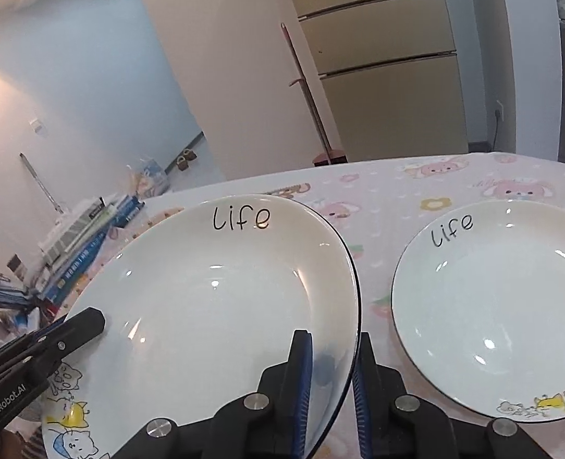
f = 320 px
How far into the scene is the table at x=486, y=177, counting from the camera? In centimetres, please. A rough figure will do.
~33cm
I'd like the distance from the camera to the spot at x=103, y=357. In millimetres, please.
~181mm
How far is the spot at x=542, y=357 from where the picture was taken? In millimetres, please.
~152mm
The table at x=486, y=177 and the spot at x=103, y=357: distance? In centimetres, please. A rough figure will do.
~42cm
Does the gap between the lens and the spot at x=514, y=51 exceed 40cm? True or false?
true
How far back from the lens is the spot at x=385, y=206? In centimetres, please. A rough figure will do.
~36cm
